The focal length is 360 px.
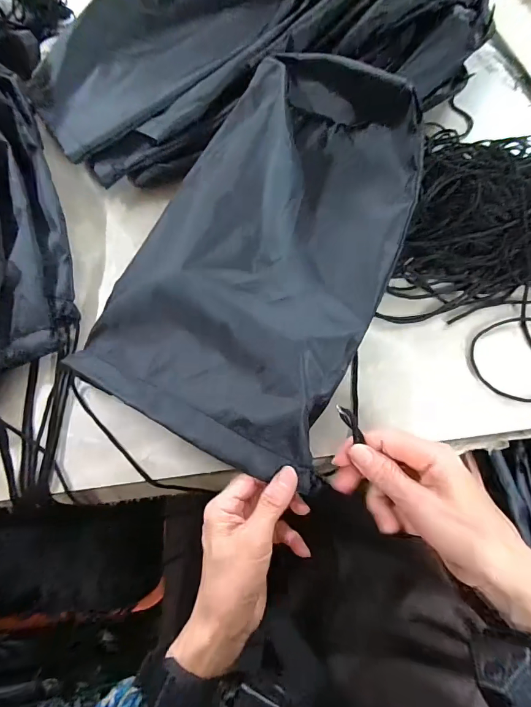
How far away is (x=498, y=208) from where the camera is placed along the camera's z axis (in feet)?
1.30

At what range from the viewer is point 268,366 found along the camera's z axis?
312mm

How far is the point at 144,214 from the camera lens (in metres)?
0.50

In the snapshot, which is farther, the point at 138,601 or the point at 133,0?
the point at 138,601

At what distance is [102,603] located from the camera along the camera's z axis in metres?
0.66

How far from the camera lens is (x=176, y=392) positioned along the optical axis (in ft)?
1.04

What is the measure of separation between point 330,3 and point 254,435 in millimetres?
485

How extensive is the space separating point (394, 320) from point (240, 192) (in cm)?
21.3

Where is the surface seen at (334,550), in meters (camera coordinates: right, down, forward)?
(0.086, 0.247, 0.454)

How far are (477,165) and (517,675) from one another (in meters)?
0.47

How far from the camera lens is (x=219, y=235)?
36.7 centimetres

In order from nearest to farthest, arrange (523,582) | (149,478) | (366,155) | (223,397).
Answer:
(523,582)
(223,397)
(149,478)
(366,155)

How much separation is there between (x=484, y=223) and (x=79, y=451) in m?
0.49

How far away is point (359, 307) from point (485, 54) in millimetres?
557

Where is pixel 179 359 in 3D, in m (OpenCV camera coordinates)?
(-0.079, 0.005, 0.331)

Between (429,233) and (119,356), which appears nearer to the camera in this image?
(119,356)

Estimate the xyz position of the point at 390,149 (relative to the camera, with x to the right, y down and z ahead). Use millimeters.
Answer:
(127, -207, 368)

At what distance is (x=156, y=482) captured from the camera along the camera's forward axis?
346 mm

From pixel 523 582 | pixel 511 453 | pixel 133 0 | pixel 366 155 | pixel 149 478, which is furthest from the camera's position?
pixel 511 453

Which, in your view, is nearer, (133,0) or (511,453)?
(133,0)

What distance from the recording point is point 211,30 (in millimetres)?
568

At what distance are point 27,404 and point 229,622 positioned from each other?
0.974ft

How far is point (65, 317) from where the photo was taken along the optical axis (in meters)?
0.40
